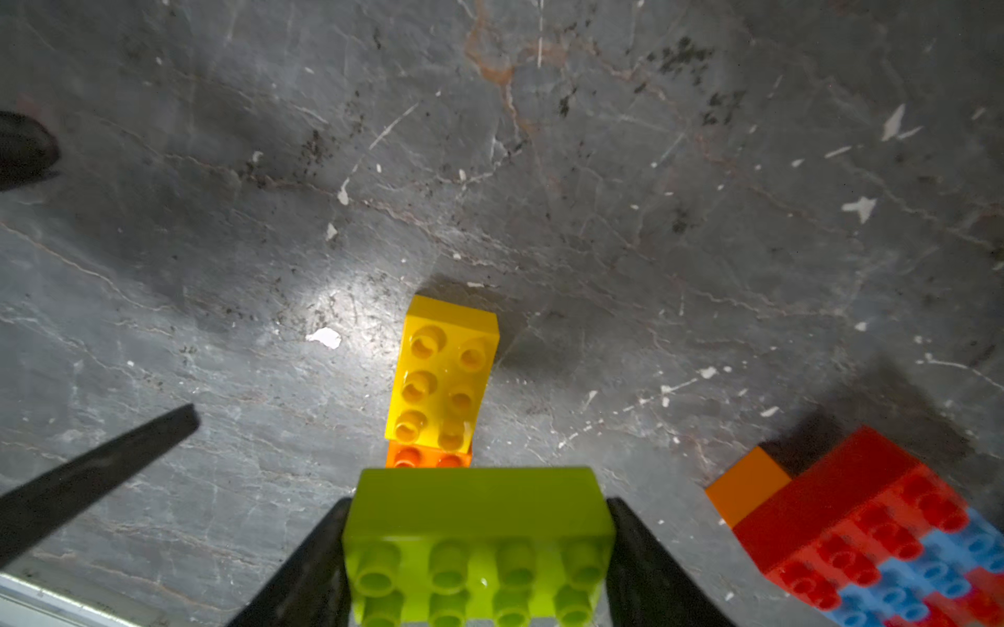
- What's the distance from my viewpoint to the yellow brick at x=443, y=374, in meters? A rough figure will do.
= 0.12
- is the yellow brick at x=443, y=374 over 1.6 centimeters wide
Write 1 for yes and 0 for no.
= 1
